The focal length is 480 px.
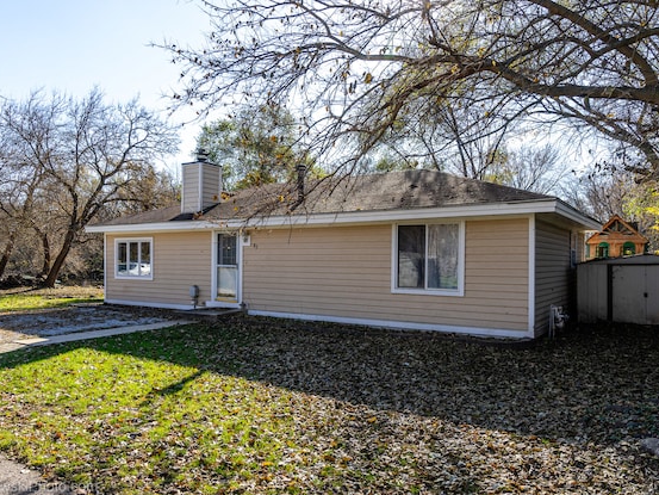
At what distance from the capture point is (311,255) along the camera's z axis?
37.5 feet

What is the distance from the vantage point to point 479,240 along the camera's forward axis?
30.7ft

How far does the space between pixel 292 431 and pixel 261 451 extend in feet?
1.89

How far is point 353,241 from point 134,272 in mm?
7928

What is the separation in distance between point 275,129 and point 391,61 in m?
1.47

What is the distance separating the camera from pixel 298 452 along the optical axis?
4.18 metres

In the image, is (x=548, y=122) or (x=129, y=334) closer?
(x=548, y=122)

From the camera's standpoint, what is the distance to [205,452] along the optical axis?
13.4ft

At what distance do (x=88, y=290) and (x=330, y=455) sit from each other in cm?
2093

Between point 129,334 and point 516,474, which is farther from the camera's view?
point 129,334

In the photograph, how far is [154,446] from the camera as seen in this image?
4189 mm

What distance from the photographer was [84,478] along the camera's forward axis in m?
3.58

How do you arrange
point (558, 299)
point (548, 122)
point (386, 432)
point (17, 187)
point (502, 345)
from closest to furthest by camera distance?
1. point (386, 432)
2. point (548, 122)
3. point (502, 345)
4. point (558, 299)
5. point (17, 187)

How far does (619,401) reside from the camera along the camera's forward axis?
5611 mm

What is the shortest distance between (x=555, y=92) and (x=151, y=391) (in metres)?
5.71

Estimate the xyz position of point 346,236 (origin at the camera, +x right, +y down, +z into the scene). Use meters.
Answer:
(0.38, -0.24, 10.93)

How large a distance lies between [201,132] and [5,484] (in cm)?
2934

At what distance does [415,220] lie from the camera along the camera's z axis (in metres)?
9.78

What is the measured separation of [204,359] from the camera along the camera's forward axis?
7759 mm

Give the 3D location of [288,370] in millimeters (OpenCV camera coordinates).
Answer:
(-601, 1825, 7195)

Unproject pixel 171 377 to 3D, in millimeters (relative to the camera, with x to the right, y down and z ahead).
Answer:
(-2157, 1769, 6604)

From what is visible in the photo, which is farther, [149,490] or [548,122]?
[548,122]

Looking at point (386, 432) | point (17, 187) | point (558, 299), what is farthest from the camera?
point (17, 187)
